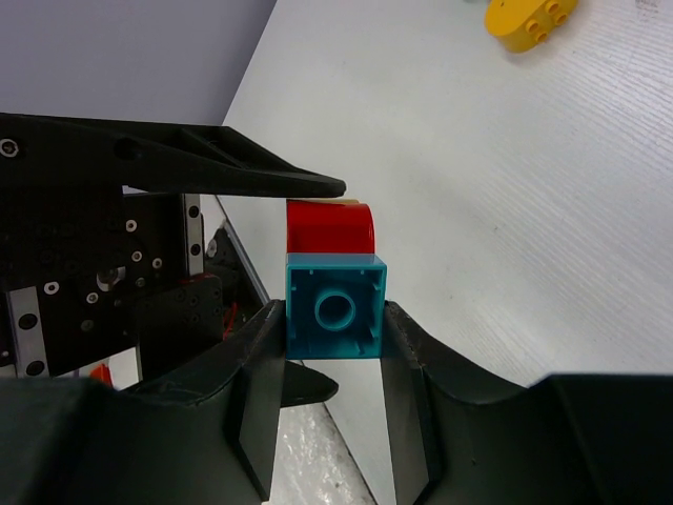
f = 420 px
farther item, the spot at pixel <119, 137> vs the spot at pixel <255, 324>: the spot at pixel <119, 137>
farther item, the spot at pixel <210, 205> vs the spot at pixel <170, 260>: the spot at pixel <210, 205>
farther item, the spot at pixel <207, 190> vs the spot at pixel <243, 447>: the spot at pixel <207, 190>
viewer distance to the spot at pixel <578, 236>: 11 inches
